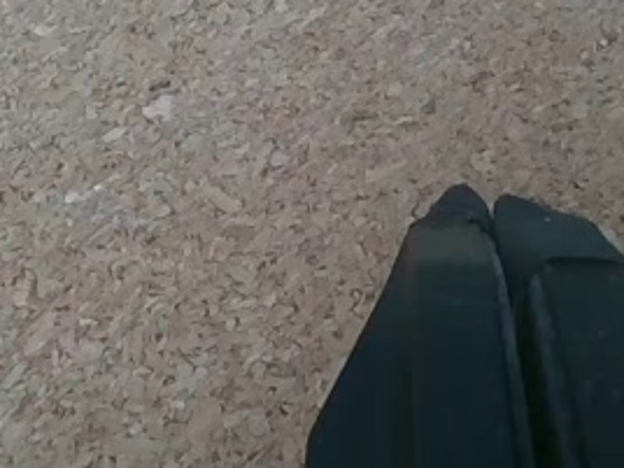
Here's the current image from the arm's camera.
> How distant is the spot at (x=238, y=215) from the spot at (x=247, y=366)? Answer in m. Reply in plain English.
roughly 0.020 m
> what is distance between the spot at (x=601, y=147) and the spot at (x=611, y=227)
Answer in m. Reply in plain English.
approx 0.012 m
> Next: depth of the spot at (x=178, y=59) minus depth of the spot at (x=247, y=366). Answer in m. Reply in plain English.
It's 0.029 m farther away.
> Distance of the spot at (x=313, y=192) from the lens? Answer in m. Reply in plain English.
Somewhere near 0.113 m.
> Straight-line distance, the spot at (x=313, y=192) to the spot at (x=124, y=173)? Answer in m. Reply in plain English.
About 0.025 m.
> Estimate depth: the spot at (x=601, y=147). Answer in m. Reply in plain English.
Looks like 0.110 m.
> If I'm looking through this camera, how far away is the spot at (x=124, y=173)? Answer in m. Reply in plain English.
Somewhere near 0.120 m.
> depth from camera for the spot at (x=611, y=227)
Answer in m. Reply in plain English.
It's about 0.104 m away.
